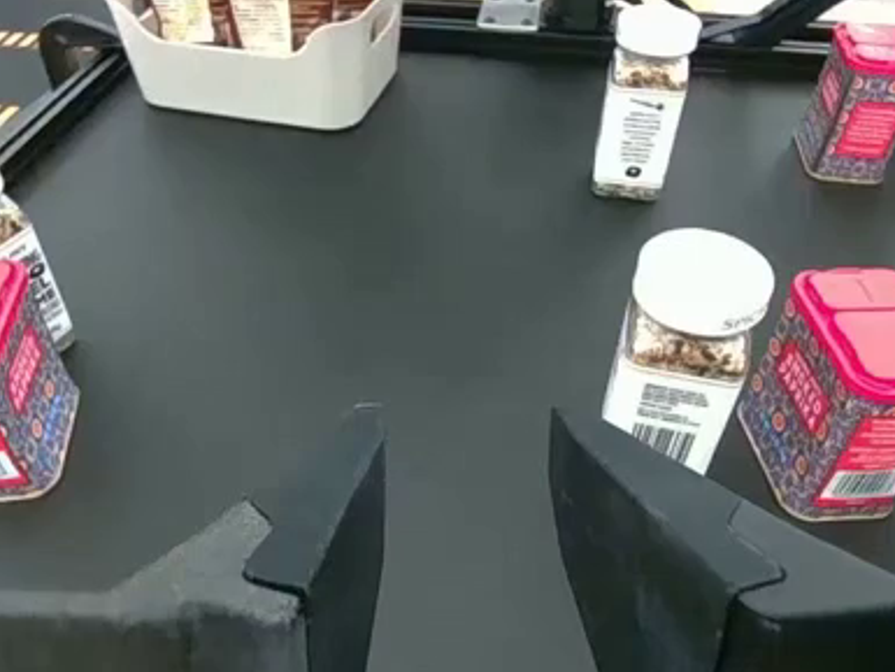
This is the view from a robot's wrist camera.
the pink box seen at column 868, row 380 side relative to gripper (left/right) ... right
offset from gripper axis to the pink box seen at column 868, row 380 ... right 15 cm and down 5 cm
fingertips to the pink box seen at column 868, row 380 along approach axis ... 14 cm
